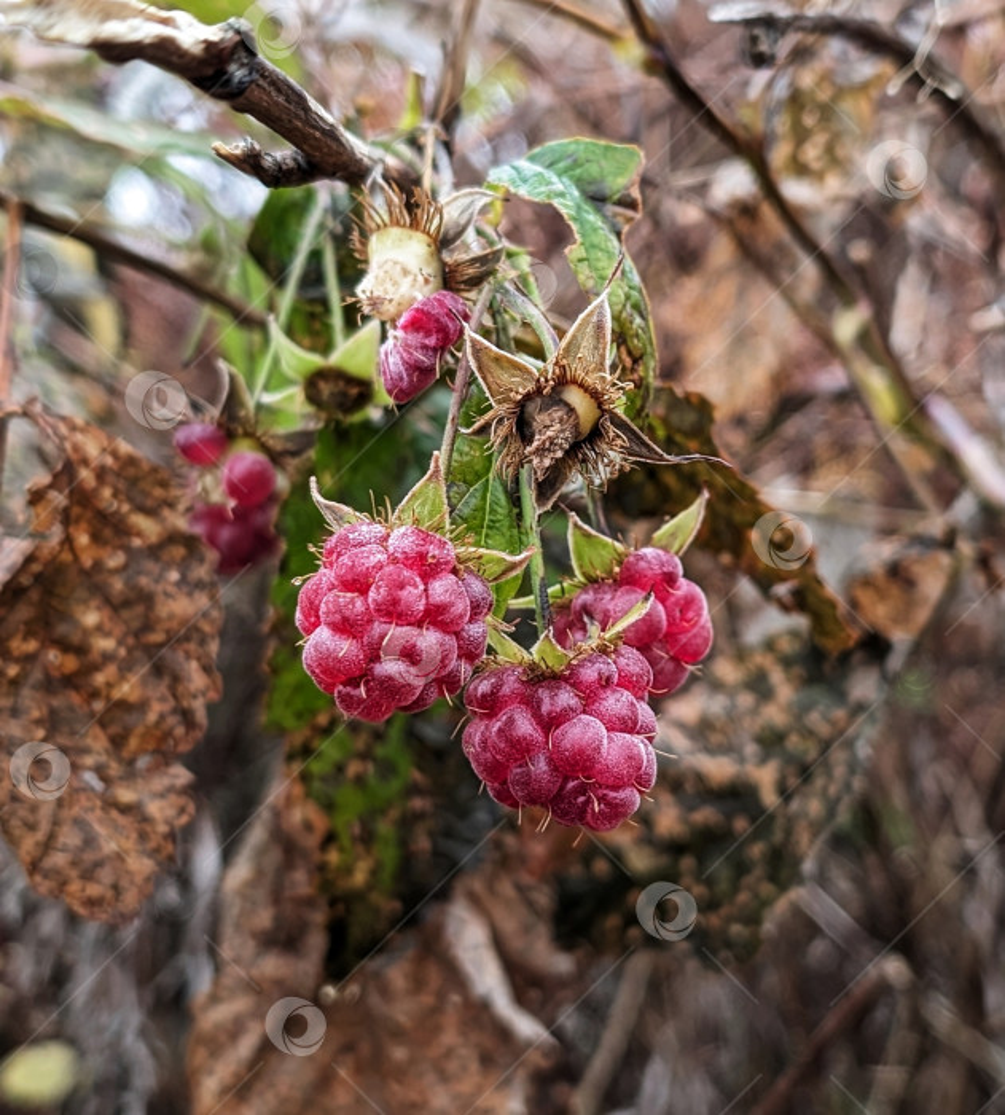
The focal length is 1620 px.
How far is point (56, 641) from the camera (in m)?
0.20
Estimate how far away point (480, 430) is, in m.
0.15
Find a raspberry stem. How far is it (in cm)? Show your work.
Position in the image: (462, 384)
Edges: (443, 473), (486, 284)
Apparent size = √((486 - 443)² + (473 - 284)²) = 194 px
Actual size ≈ 1.8 cm
Distance from the camera = focal length · actual size / apparent size = 1620 · 1.8 / 194 = 15.0 cm
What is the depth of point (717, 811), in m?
0.24
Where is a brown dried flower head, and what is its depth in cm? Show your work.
Position in the image: (563, 410)
Edges: (470, 332), (618, 472)
Apparent size = √((618 - 470)² + (472 - 332)²) = 204 px
Actual size ≈ 1.9 cm
Distance from the camera = focal length · actual size / apparent size = 1620 · 1.9 / 204 = 15.1 cm
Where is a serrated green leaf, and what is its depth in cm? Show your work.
Position in the image: (598, 231)
Edges: (559, 142), (645, 397)
Apparent size = √((645 - 559)² + (397 - 142)²) = 269 px
Actual size ≈ 2.8 cm
Distance from the camera = focal length · actual size / apparent size = 1620 · 2.8 / 269 = 16.9 cm
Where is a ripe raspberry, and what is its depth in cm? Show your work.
Position in the image: (391, 620)
Edges: (391, 531), (391, 714)
Apparent size = 714 - 531 = 183 px
Actual size ≈ 1.6 cm
Distance from the camera = focal length · actual size / apparent size = 1620 · 1.6 / 183 = 14.2 cm
